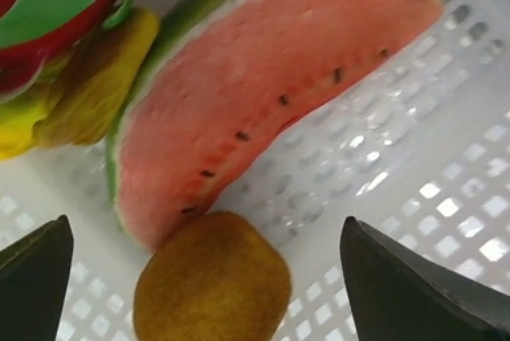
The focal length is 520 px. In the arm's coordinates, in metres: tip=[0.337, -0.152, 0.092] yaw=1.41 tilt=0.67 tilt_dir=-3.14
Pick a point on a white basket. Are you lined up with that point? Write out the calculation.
White basket: pixel (485, 149)
Going straight down, the gripper lands at: (224, 184)
Offset right in the picture ≈ 0.099 m
Offset up in the picture ≈ 0.014 m
Picture right, in the arm's axes = (cos(yaw), sin(yaw)) = (cos(1.41), sin(1.41)) = (0.160, 0.987)
Picture up, in the arm's axes = (-sin(yaw), cos(yaw)) = (-0.987, 0.160)
Move = offset right × picture right + offset up × picture up = 0.099 × (0.160, 0.987) + 0.014 × (-0.987, 0.160) = (0.002, 0.100) m
New position = tip + move = (0.337, -0.152) + (0.002, 0.100) = (0.339, -0.052) m
Length of the move = √(0.002² + 0.100²) = 0.100 m
Lined up (within 0.02 m)? 0.100 ≥ 0.02, so no
